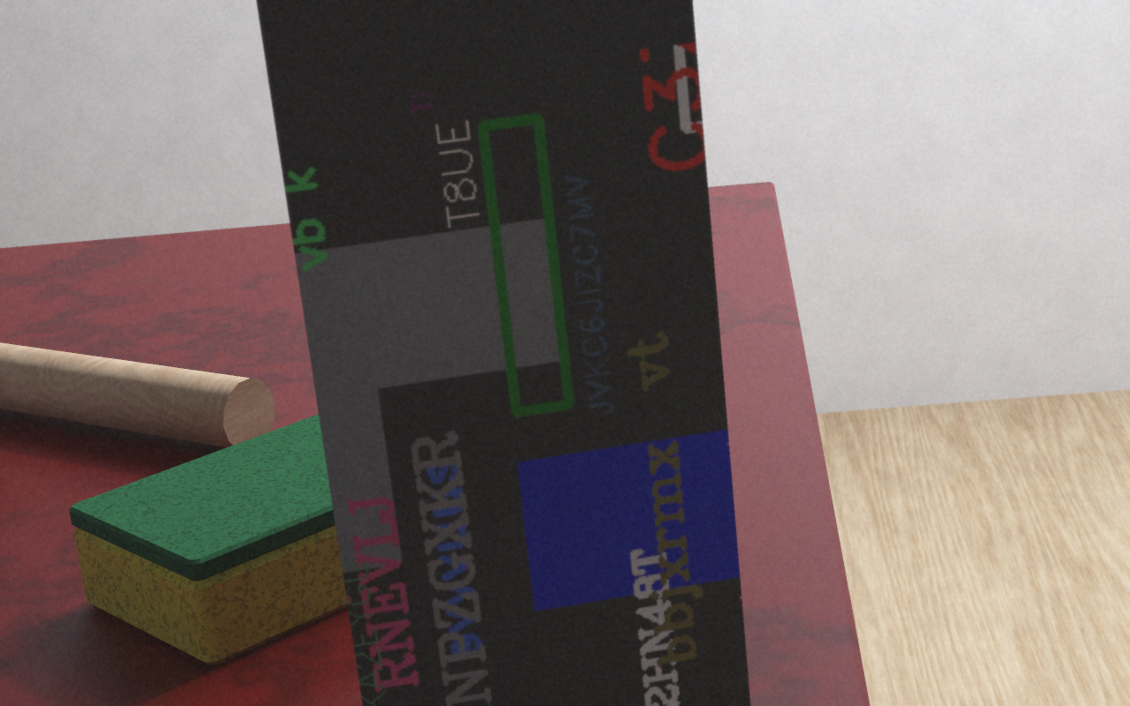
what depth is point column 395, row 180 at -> About 10.6 inches.
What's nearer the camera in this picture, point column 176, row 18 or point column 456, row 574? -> Point column 456, row 574.
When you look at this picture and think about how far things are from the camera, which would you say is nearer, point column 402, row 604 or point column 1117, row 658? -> Point column 402, row 604.
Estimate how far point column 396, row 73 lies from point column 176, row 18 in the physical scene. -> About 103.2 inches.
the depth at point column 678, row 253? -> About 11.0 inches.
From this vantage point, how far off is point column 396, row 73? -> About 10.4 inches.
